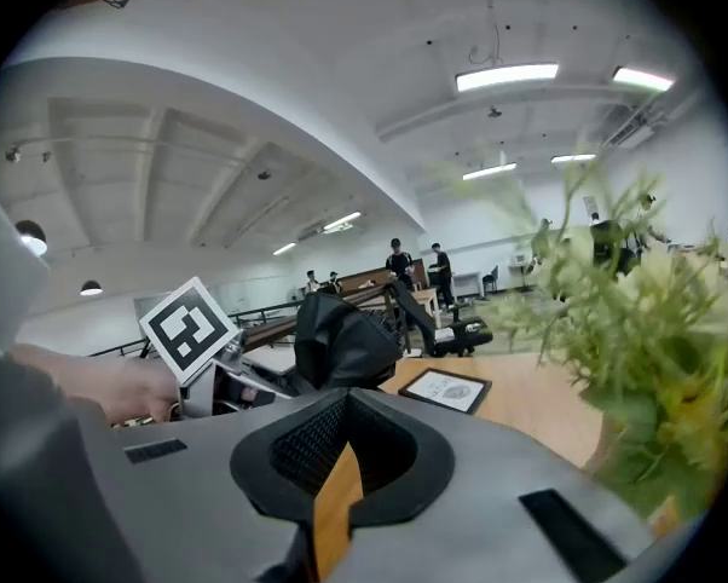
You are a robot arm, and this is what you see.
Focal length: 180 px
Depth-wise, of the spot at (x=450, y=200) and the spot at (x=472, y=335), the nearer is the spot at (x=472, y=335).
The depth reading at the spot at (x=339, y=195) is 4.4 m.
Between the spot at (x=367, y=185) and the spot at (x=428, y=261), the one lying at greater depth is the spot at (x=428, y=261).
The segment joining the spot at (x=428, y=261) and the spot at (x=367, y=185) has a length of 4.1 m.
